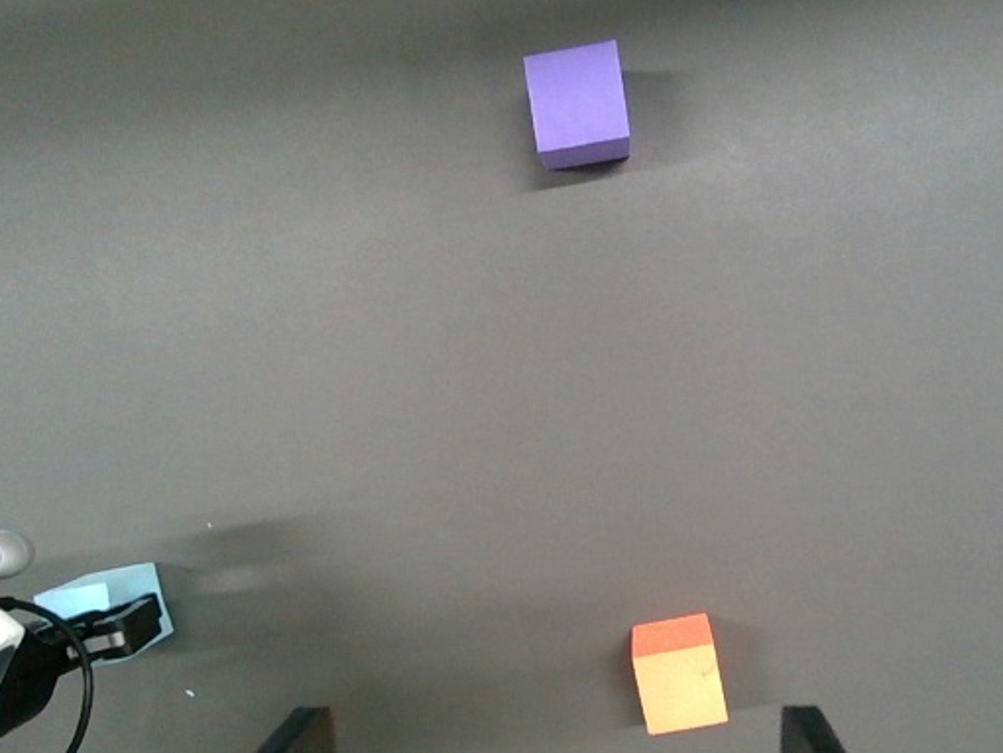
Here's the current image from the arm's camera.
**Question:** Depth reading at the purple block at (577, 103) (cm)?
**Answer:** 50.4 centimeters.

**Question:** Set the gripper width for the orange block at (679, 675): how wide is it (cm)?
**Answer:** 6.3 centimeters.

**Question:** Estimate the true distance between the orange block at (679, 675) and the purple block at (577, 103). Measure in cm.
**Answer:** 41.4 centimeters.

